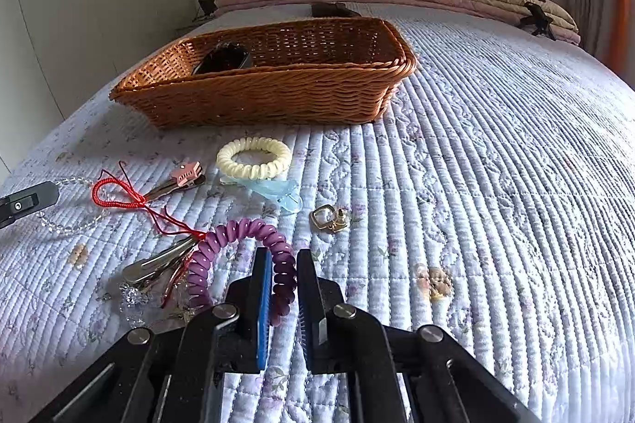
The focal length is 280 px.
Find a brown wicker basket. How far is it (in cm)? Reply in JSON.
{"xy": [276, 94], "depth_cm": 21.6}
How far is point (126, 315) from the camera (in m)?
0.131
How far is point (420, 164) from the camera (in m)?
0.195
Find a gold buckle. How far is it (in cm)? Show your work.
Position in the image: (328, 218)
Edge pixels: (312, 225), (345, 212)
Size in pixels = √((345 − 312)² + (225 − 212)²) = 35 px
Physical size ≈ 2.1 cm
Distance from the camera = focal length × physical size ÷ size in pixels = 280 × 2.1 ÷ 35 = 16.8 cm
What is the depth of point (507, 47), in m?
0.445
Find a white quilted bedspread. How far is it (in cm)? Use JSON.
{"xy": [492, 200], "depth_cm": 15.7}
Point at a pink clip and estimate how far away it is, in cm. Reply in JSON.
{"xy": [186, 175], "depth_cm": 20.1}
